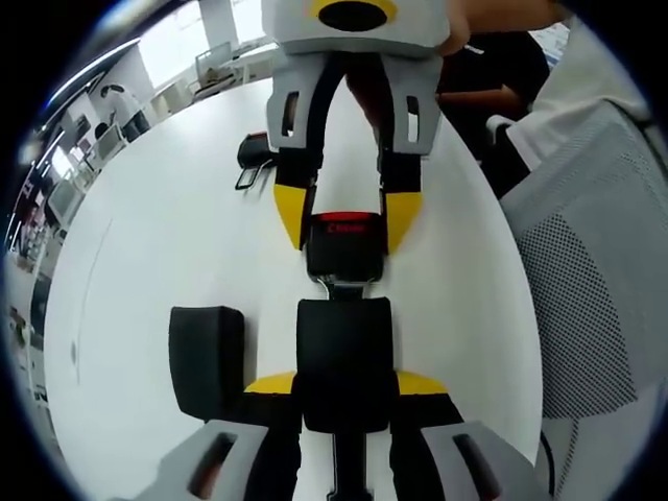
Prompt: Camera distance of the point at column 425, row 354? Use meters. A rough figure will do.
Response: 0.12 m from the camera.

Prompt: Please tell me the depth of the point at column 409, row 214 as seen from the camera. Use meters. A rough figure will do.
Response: About 0.12 m.

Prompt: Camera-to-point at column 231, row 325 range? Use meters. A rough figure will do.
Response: It's 0.12 m away.

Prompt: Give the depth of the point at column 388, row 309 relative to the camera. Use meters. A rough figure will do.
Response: Around 0.10 m.

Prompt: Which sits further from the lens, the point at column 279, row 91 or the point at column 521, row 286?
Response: The farther one is the point at column 521, row 286.

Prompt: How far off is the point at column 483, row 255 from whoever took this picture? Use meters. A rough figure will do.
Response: About 0.15 m.

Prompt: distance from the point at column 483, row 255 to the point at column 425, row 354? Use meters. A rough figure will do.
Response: Straight line: 0.09 m.

